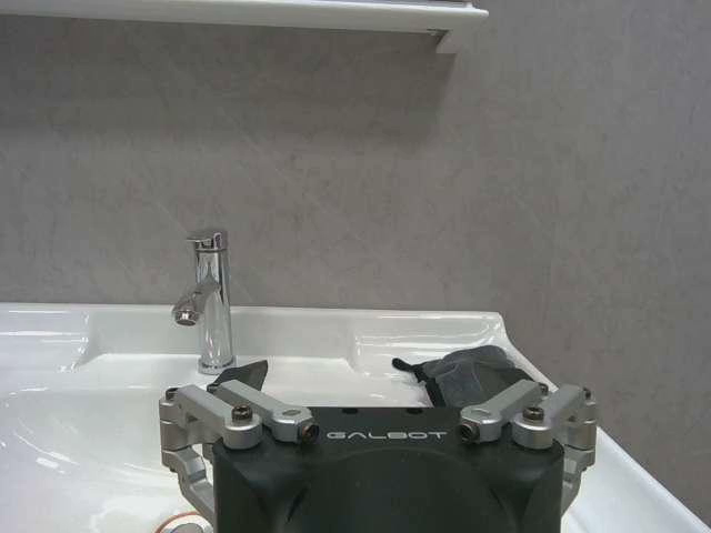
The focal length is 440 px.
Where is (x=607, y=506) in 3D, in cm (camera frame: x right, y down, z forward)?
(19.3, 17.9, 32.2)

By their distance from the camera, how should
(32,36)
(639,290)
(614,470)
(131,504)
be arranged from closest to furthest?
(614,470) → (131,504) → (32,36) → (639,290)

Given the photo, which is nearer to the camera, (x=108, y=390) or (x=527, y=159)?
(x=108, y=390)

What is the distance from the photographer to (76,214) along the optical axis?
0.608 m

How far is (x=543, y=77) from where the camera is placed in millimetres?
596

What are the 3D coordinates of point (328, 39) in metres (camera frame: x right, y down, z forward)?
(-0.030, -0.308, 0.576)

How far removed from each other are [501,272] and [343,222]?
247 mm

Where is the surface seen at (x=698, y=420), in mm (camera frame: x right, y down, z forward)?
(570, 248, 703)

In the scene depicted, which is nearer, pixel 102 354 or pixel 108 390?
pixel 108 390

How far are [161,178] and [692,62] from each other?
2.489 feet

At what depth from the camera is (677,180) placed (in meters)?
0.630

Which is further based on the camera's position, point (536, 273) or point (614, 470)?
point (536, 273)

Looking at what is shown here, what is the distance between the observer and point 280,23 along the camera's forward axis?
542mm

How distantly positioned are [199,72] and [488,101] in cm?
39.6

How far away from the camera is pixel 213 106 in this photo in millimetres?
587

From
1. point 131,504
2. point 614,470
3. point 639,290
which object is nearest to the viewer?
point 614,470

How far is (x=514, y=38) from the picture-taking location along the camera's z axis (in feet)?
1.920

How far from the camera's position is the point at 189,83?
581mm

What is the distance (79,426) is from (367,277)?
41.6 centimetres

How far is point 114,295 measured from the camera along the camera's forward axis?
63.1 centimetres

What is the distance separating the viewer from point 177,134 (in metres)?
0.592

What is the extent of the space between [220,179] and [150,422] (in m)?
0.330

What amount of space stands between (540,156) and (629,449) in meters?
0.505
